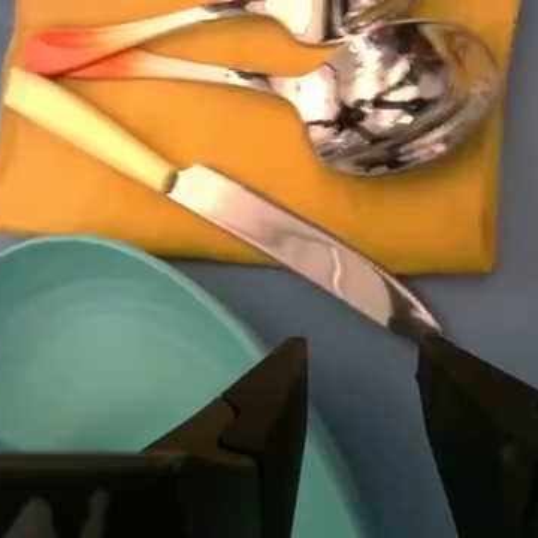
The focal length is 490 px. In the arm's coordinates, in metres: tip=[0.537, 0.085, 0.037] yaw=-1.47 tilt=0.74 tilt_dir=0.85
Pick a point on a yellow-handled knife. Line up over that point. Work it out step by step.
Yellow-handled knife: pixel (281, 238)
Where the gripper would land: (407, 354)
Gap right in the image: about -0.035 m
Gap up in the image: about 0.035 m
Image right, in the arm's axes = (cos(yaw), sin(yaw)) = (cos(-1.47), sin(-1.47)) = (0.101, -0.995)
Image up, in the arm's axes = (-sin(yaw), cos(yaw)) = (0.995, 0.101)
Move = gap right * image right + gap up * image up = -0.035 * (0.101, -0.995) + 0.035 * (0.995, 0.101) = (0.031, 0.038) m
New position = tip + move = (0.537, 0.085) + (0.031, 0.038) = (0.568, 0.123) m
Distance to move = sqrt(0.031^2 + 0.038^2) = 0.049 m
Lined up to begin with (within 0.02 m)? 0.049 >= 0.02, so no
